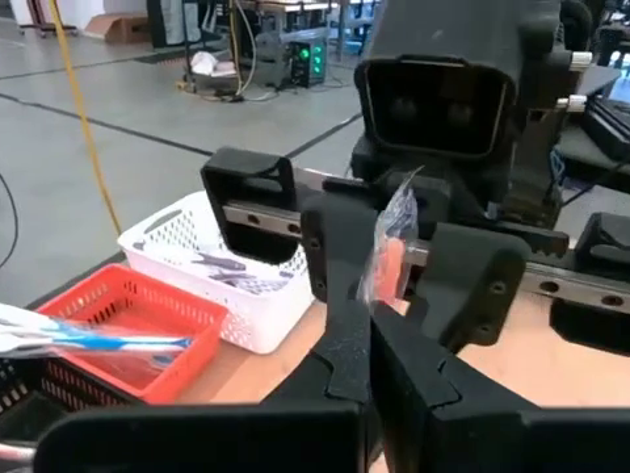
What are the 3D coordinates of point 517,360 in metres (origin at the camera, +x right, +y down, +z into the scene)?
(0.214, 0.131, 0.440)

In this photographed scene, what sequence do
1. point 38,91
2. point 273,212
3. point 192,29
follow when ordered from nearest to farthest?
point 273,212
point 38,91
point 192,29

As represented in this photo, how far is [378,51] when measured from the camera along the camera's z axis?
5.22 inches

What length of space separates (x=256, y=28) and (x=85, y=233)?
3.41m

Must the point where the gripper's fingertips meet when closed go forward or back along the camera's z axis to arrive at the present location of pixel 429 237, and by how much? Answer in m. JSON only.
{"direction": "forward", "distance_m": 0.047}

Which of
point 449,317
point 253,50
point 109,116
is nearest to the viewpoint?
point 449,317

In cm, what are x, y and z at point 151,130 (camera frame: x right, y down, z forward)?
(-131.7, -85.2, 346.0)

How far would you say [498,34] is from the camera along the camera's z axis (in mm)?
125

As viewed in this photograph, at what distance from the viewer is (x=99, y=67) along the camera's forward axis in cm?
513.2

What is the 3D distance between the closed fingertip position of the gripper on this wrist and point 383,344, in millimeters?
25

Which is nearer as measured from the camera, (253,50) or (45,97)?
(45,97)

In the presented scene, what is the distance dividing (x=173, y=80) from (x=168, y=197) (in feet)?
9.61

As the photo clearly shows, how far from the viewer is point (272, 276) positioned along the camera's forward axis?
525 mm

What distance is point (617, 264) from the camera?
0.474ft

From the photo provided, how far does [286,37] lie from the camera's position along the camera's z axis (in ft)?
15.33

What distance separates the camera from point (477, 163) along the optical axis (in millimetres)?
158

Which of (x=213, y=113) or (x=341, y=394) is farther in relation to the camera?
(x=213, y=113)

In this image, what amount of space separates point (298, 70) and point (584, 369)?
485.7 cm

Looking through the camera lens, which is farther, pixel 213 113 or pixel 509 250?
pixel 213 113

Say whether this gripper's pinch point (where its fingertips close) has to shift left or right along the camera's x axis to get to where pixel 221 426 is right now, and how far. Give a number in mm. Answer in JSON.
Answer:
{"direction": "left", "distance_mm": 21}

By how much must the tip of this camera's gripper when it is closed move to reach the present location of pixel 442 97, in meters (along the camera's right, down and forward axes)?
(0.029, -0.066, 0.030)

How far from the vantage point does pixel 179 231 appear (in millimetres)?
521

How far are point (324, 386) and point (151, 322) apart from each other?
428mm

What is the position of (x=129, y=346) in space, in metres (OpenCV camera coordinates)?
(-0.161, 0.095, 0.371)

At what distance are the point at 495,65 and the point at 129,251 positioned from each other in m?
0.39

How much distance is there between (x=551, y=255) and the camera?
0.15 metres

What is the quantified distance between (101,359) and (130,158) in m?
2.91
